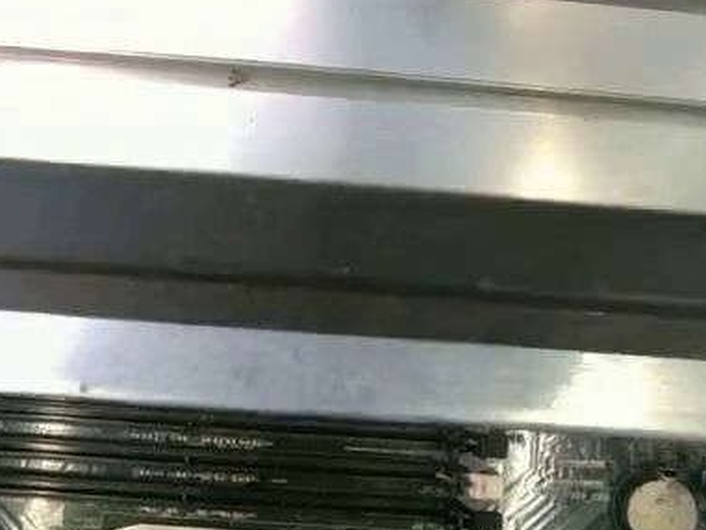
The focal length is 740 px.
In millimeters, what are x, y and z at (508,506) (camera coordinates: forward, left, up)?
(209, -44, -69)

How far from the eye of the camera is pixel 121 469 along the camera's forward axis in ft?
0.638

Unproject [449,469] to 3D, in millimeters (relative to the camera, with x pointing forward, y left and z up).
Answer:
(202, -26, -56)

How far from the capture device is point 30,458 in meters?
0.191

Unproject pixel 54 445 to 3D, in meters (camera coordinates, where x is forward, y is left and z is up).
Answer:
(0.192, 0.082, -0.050)

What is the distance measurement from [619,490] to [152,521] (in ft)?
0.434

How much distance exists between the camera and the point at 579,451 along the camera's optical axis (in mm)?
214

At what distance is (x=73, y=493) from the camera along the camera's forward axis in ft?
0.631

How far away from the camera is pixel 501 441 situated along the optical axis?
0.195 meters

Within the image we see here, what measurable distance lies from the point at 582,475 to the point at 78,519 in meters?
0.142

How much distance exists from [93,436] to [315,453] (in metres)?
0.062

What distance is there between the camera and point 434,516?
0.204 metres

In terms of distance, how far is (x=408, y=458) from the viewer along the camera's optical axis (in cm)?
20.4

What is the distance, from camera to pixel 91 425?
0.619ft

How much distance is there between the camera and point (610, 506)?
8.38 inches
